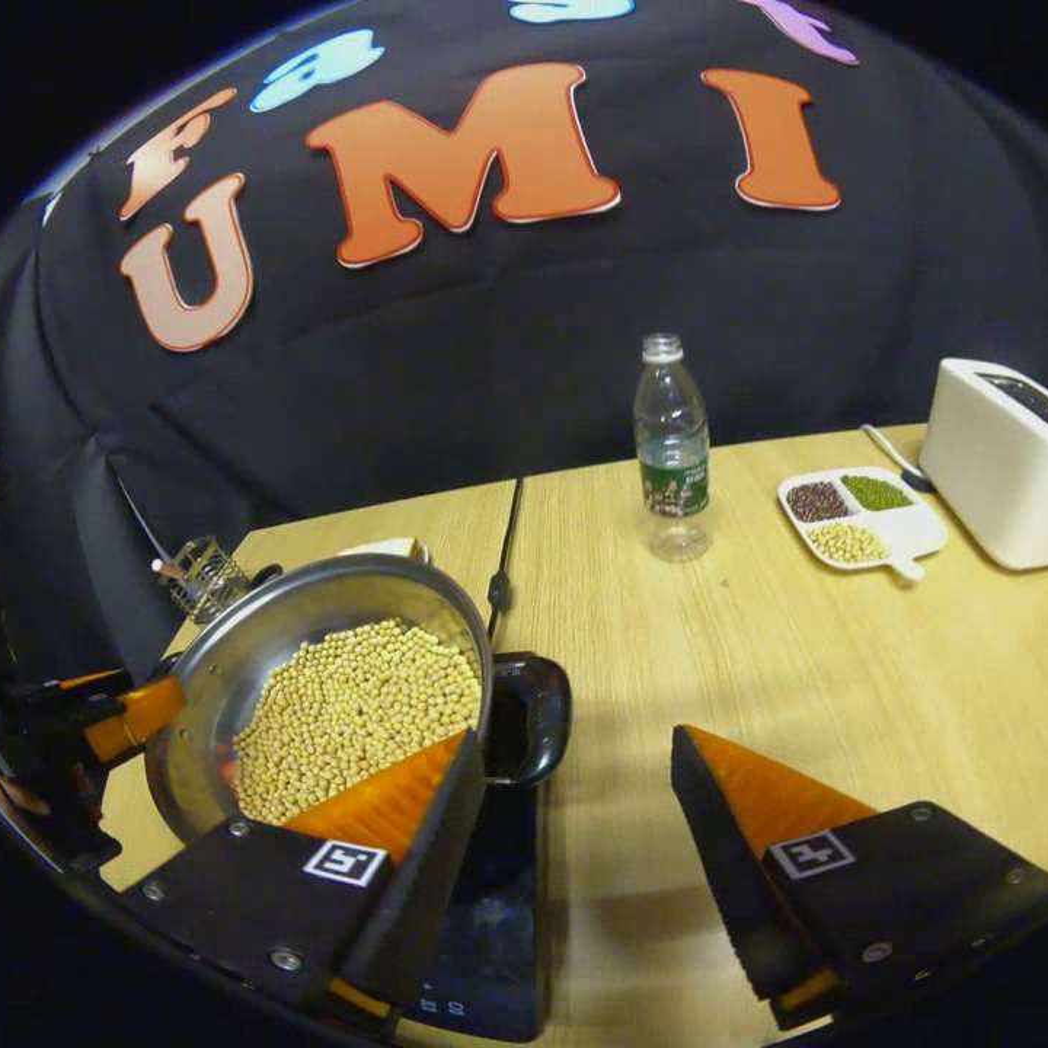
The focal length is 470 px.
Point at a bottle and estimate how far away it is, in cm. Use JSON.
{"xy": [665, 409], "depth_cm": 34.0}
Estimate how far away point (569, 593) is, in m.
0.434
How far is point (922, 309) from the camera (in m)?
0.464
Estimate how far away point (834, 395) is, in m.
0.582
